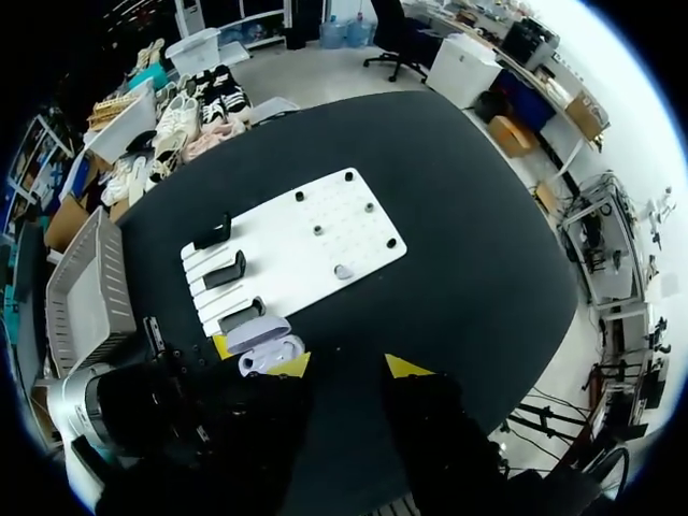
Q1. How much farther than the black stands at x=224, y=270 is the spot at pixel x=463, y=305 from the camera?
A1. 53mm behind.

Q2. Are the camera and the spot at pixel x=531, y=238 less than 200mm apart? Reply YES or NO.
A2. NO.

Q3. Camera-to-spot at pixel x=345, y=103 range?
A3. Around 385mm.

